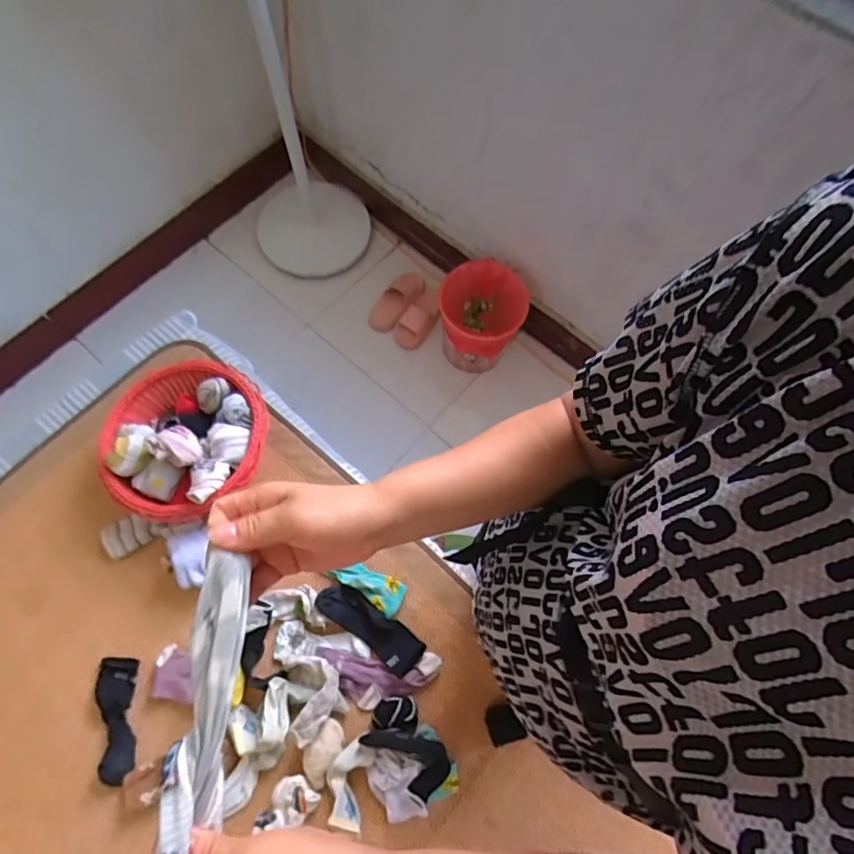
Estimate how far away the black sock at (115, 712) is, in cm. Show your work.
Edges: (118, 657), (113, 786)
Real size ≈ 20.9 cm
Size in pixels = sqrt((118 - 113)^2 + (786 - 657)^2) = 129 px
Focal length ≈ 500 px
Distance = focal length * real size / size in pixels = 500 * 20.9 / 129 = 81.0 cm
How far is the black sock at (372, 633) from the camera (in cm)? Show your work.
Edges: (325, 588), (416, 665)
Real size ≈ 20.0 cm
Size in pixels = sqrt((416 - 325)^2 + (665 - 588)^2) = 119 px
Distance = focal length * real size / size in pixels = 500 * 20.0 / 119 = 84.0 cm
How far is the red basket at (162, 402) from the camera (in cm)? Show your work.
Edges: (98, 440), (266, 440)
Real size ≈ 30.0 cm
Size in pixels = 266 - 98 = 168 px
Distance = focal length * real size / size in pixels = 500 * 30.0 / 168 = 89.3 cm
